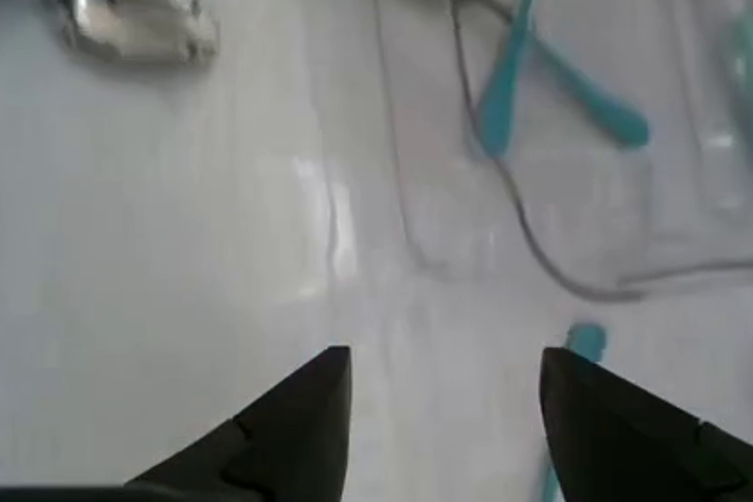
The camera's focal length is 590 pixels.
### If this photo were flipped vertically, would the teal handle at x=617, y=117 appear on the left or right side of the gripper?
right

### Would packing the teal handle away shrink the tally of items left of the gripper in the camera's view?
no

